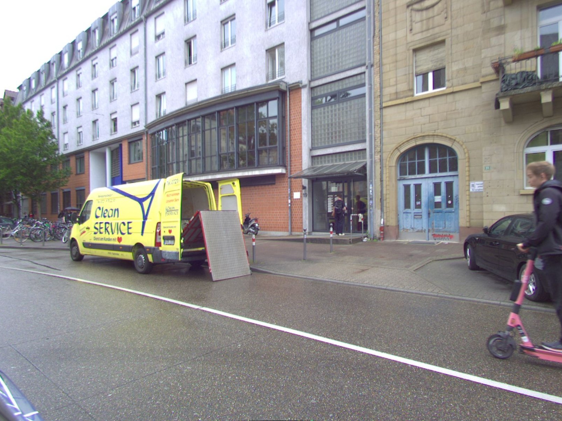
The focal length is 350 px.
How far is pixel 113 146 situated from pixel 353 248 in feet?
83.0

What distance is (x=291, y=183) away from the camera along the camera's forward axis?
17291 millimetres

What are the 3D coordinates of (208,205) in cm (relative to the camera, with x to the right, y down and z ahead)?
(-213, -14, 1032)

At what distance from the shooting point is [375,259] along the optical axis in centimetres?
1025

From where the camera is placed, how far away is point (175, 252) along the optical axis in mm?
8097

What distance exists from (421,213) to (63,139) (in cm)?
3769

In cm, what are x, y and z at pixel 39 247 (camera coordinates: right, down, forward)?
(-1167, 172, 1696)

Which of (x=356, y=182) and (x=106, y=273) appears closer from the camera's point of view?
(x=106, y=273)

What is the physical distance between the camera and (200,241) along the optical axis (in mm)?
9521

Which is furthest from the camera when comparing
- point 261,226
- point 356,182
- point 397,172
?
point 261,226

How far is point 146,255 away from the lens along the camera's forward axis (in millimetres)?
8960

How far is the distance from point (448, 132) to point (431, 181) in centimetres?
186

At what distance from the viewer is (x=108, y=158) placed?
102 feet

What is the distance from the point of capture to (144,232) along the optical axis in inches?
356

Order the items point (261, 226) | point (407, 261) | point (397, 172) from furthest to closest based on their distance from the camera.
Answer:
point (261, 226), point (397, 172), point (407, 261)

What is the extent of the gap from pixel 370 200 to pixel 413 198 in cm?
174

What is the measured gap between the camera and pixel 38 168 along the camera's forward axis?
31450 mm

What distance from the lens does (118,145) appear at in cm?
2973

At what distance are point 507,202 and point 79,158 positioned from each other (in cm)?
3579

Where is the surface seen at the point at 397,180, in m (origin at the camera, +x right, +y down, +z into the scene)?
(4.70, -1.17, 14.17)

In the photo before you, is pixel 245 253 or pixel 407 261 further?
pixel 407 261

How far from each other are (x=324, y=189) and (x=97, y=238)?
1085 cm

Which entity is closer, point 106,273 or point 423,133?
point 106,273
